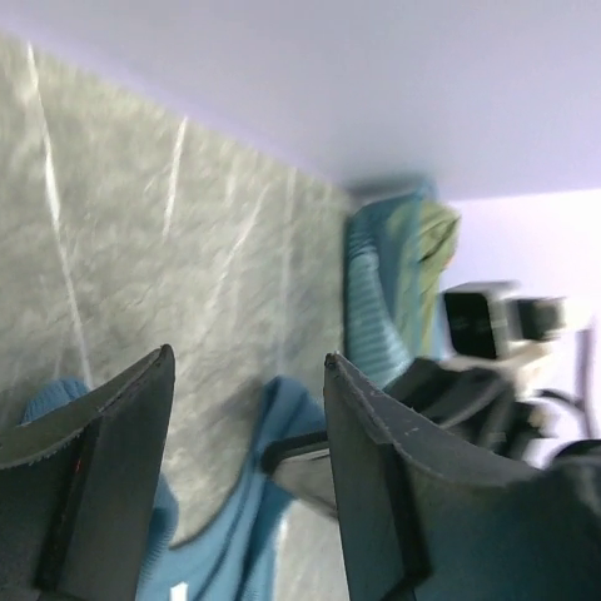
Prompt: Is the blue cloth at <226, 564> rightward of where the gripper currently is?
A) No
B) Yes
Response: A

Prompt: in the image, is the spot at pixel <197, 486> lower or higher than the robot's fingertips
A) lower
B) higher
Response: A

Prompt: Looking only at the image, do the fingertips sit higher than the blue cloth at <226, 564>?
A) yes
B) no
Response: A

